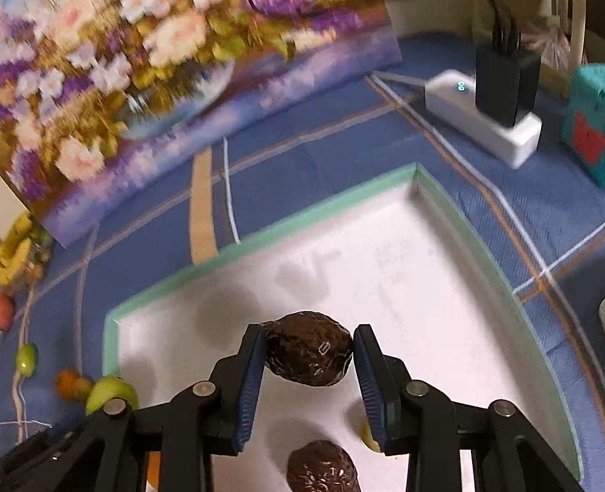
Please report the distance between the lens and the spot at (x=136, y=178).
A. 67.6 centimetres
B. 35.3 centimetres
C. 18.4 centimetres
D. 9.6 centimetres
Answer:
B
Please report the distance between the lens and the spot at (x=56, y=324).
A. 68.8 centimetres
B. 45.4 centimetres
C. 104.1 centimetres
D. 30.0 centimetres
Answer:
D
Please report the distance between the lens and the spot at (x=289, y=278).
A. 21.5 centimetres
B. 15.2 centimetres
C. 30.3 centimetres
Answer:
A
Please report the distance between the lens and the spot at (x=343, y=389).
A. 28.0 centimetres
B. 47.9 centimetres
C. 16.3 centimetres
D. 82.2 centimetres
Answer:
C
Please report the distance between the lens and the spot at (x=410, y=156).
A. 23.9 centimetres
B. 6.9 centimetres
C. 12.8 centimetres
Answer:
A
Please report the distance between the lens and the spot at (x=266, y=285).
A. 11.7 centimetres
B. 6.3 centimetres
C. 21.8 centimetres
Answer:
C
